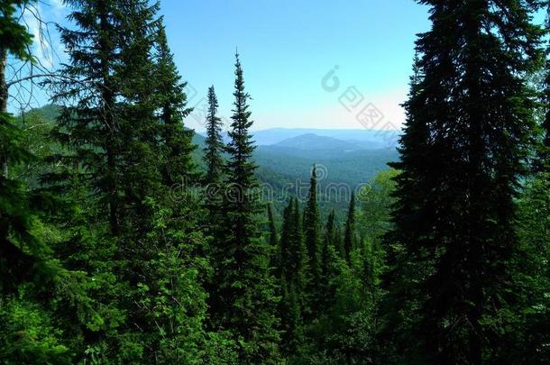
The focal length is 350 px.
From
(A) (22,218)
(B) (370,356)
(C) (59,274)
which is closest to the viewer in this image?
(A) (22,218)

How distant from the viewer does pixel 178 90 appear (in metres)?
19.2

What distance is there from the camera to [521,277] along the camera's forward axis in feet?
32.2

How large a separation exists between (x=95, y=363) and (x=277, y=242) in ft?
181

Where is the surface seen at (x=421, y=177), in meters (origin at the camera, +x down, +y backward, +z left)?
(-0.14, -11.07, -4.58)

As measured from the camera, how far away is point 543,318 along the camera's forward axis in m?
6.93

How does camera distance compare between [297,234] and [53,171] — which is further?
[297,234]

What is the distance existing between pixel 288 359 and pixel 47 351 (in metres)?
30.0

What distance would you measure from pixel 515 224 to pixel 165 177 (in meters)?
14.5

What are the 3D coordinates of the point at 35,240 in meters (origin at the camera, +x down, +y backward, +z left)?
(0.61, -3.73, 2.52)

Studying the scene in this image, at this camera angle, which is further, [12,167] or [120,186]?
[120,186]

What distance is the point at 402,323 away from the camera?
1365cm

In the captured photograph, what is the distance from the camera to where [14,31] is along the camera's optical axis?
3508mm

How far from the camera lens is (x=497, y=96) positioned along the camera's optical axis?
9.29 meters

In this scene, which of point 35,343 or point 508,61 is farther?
point 508,61

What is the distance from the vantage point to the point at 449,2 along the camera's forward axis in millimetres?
10227

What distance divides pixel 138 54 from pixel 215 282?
42.0 ft

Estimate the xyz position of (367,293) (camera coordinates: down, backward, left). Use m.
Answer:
(8.15, -26.03, -6.79)

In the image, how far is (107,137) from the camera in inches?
433

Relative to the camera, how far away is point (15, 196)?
3.66m

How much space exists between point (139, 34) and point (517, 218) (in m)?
12.2

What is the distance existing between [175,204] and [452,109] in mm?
10327

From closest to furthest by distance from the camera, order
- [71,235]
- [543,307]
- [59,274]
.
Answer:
[59,274] < [543,307] < [71,235]
